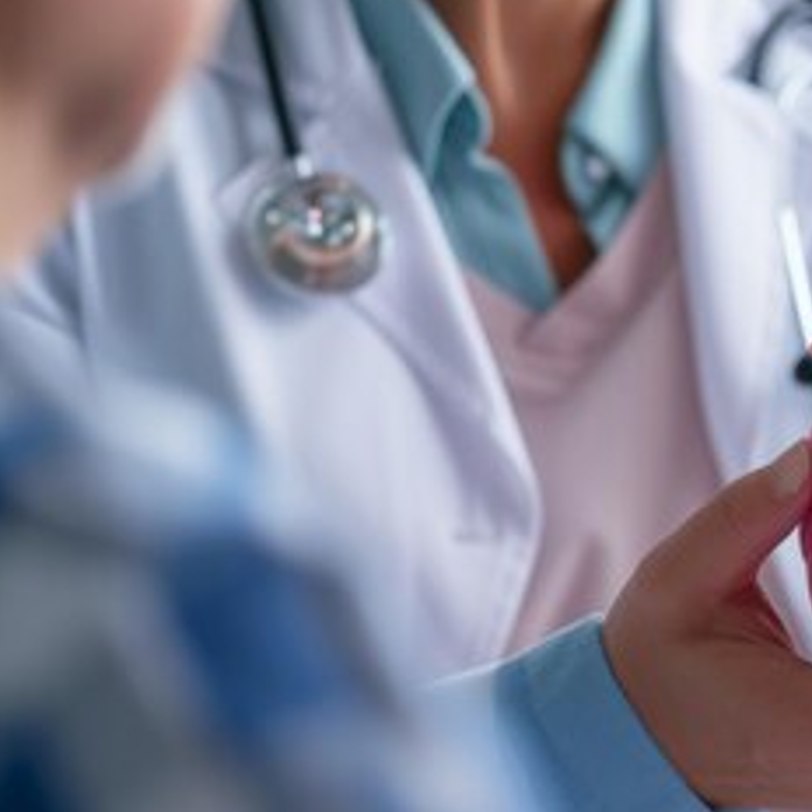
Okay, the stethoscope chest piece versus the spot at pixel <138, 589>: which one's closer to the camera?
The spot at pixel <138, 589>.
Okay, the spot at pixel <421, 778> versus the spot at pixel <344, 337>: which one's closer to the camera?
The spot at pixel <421, 778>.
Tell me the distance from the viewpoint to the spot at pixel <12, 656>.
94.1 cm.
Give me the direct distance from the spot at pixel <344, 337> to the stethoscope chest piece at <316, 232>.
3.9 cm.
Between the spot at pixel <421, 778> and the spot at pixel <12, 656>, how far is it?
8.3 cm.
